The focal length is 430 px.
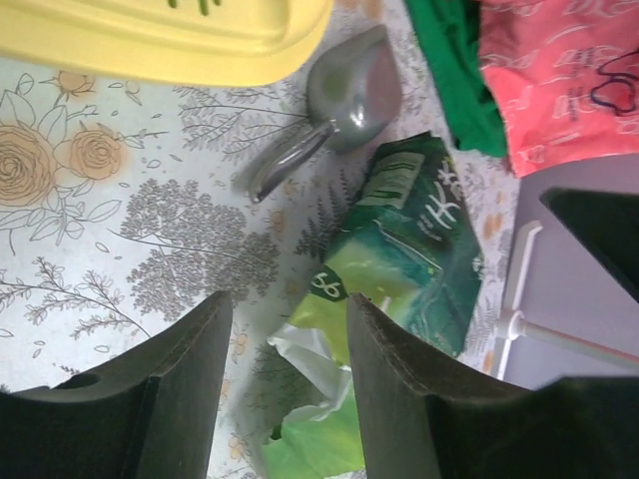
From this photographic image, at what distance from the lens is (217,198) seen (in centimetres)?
28.5

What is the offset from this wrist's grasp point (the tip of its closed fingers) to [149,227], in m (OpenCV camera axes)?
(-0.092, -0.028, 0.103)

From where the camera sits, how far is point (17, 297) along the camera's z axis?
0.203 m

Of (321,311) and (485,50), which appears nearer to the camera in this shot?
(321,311)

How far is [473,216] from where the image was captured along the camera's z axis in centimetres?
61.1

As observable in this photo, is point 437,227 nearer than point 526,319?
Yes

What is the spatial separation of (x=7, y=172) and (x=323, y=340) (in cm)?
18.6

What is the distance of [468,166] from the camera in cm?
57.8

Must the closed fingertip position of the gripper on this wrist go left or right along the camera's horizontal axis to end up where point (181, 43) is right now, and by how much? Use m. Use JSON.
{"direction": "left", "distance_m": 0.041}

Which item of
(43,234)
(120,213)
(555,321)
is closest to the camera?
(43,234)

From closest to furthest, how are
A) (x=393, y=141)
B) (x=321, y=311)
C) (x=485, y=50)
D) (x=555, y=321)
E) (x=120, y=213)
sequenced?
(x=120, y=213) < (x=321, y=311) < (x=393, y=141) < (x=485, y=50) < (x=555, y=321)

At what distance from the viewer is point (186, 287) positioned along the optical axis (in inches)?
10.86

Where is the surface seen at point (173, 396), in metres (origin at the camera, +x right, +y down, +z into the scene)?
(-0.027, 0.029, 0.077)

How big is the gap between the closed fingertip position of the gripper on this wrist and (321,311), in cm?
11.5

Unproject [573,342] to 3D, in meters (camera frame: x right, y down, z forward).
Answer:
(0.422, 0.173, 0.731)

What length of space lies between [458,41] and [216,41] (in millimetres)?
383

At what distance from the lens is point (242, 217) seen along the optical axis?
0.304 meters

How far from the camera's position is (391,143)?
0.407 metres

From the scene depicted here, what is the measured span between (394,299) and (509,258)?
0.533 metres

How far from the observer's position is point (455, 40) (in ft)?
1.537

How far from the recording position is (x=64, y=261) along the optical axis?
0.218m

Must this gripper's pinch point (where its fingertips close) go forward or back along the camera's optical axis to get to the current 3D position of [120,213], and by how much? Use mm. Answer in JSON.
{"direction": "forward", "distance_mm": 88}

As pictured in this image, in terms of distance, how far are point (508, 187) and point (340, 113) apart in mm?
468

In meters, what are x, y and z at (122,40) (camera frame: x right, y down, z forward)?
(-0.067, -0.068, 0.143)

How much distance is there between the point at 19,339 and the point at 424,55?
1.428ft

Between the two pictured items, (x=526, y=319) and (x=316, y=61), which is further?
(x=526, y=319)

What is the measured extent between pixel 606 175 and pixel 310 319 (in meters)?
0.676
